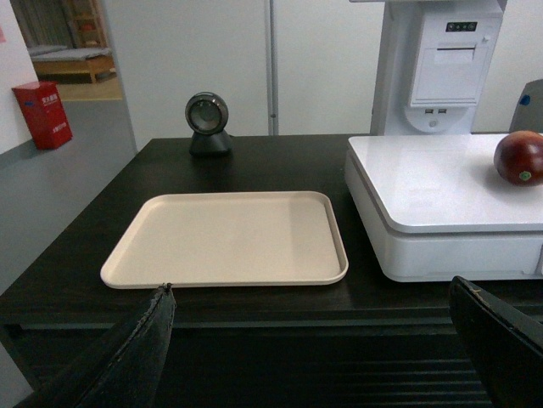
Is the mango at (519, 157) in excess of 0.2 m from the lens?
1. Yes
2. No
1
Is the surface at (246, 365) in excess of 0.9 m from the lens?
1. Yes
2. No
2
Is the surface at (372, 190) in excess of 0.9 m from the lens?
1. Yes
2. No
2
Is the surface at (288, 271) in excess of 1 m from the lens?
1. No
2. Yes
1
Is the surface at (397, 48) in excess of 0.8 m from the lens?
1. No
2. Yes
1
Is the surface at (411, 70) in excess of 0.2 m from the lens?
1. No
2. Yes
2
